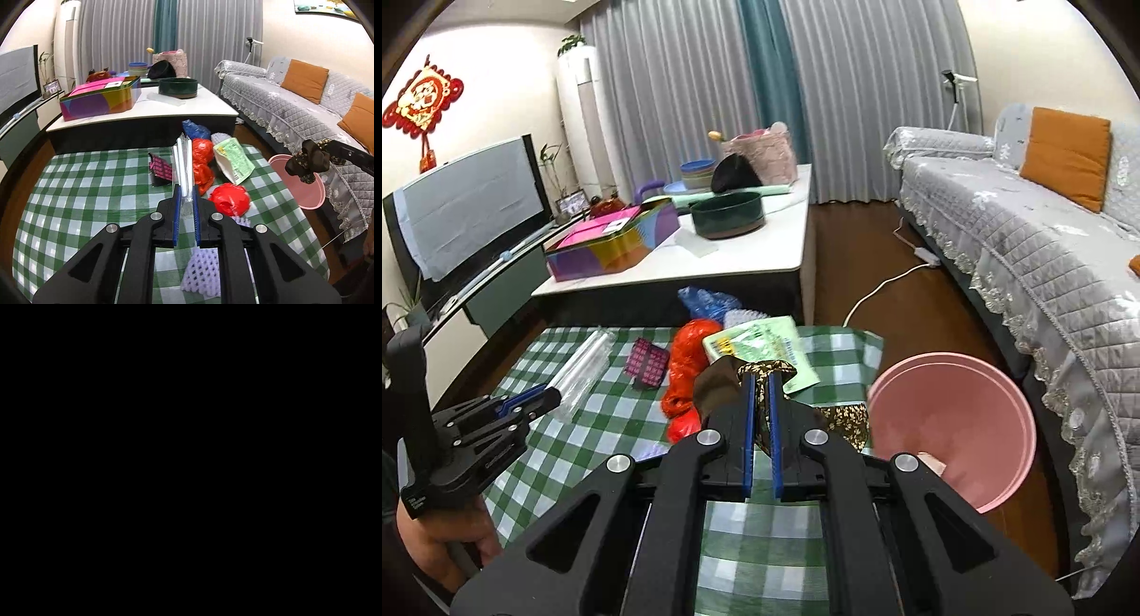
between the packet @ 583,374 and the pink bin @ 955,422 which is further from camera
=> The pink bin.
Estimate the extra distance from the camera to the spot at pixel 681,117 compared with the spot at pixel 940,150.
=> 59.5 cm.
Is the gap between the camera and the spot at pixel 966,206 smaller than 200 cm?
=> Yes.
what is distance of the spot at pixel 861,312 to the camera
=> 93.2 cm.
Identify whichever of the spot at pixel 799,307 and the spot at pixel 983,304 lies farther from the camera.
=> The spot at pixel 983,304.
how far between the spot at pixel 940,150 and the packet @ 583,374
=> 180.7 cm.
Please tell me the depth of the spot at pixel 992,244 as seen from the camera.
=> 58.4 cm.
